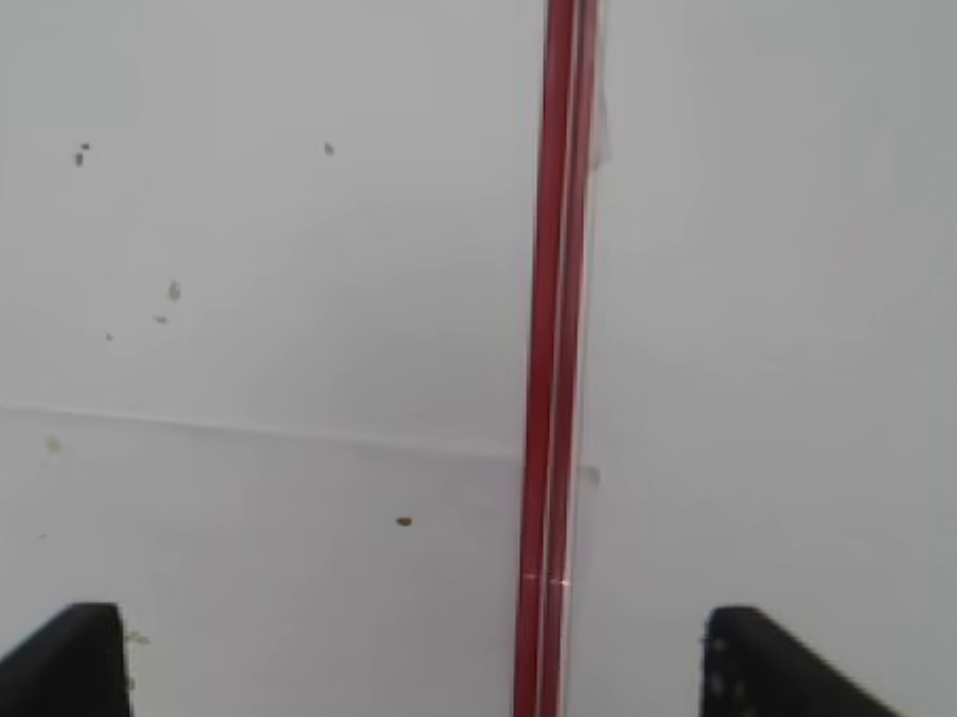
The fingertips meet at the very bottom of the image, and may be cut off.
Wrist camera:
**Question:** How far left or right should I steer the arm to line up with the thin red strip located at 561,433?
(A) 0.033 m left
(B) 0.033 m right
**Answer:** (B)

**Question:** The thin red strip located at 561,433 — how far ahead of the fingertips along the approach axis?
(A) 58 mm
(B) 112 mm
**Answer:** (B)

